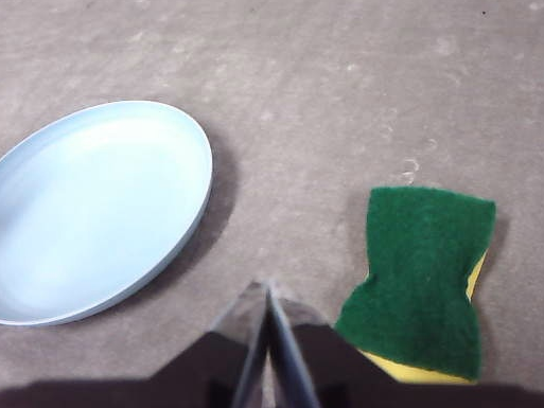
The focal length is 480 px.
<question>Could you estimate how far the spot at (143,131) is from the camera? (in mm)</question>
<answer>404 mm.</answer>
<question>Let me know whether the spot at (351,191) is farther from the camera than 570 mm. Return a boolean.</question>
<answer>False</answer>
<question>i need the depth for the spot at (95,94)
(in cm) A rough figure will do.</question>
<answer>47 cm.</answer>
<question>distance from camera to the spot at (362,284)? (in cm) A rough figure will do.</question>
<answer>26 cm.</answer>
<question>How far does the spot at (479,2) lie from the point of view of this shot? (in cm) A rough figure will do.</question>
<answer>42 cm.</answer>
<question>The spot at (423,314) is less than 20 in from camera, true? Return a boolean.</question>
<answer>True</answer>
